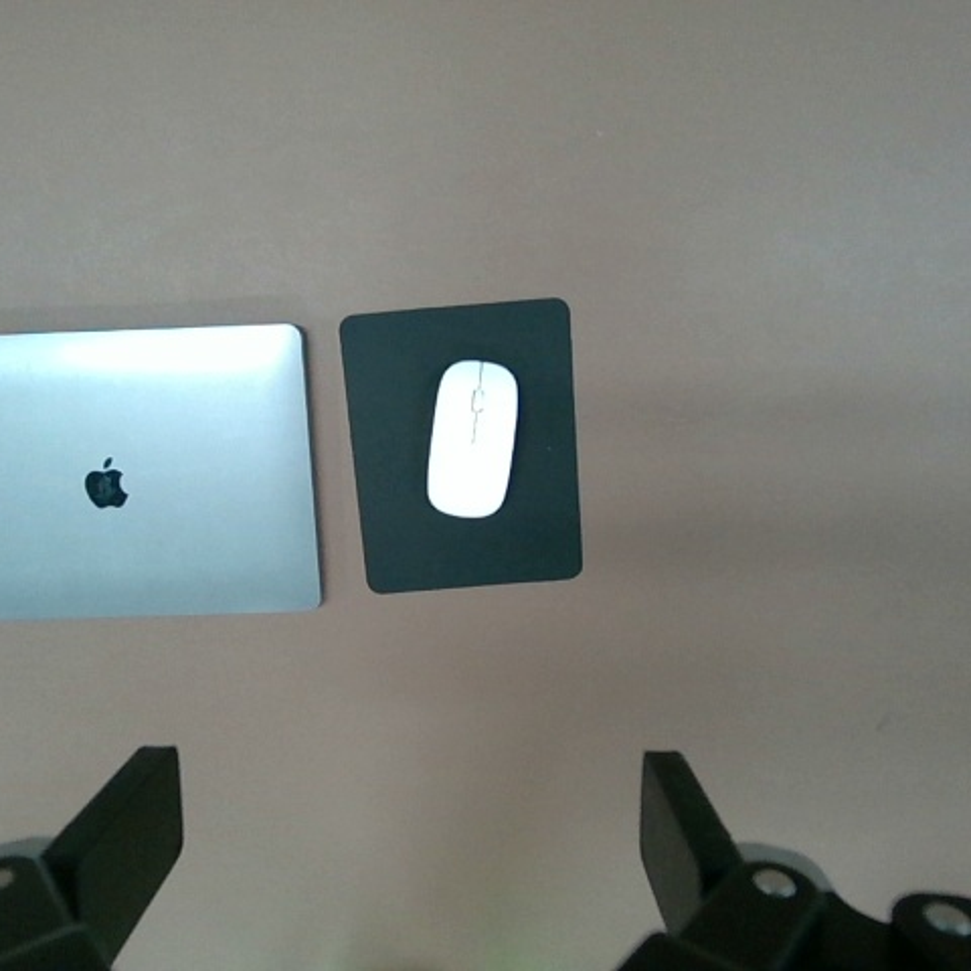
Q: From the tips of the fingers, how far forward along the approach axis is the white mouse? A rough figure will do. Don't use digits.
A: three hundred ninety-two millimetres
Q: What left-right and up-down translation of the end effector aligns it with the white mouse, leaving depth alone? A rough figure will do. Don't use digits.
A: right twenty millimetres, up seventy-three millimetres
